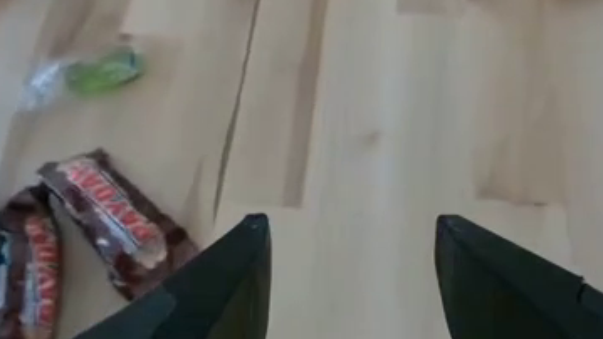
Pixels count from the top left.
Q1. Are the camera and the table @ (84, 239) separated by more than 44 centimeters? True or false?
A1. False

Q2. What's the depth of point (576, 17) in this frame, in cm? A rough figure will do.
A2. 32 centimeters

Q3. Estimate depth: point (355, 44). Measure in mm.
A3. 326 millimeters

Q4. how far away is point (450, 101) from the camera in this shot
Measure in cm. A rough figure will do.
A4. 30 centimeters

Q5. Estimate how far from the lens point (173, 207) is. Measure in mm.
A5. 287 millimeters

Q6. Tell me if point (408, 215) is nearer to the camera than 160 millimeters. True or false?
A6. False

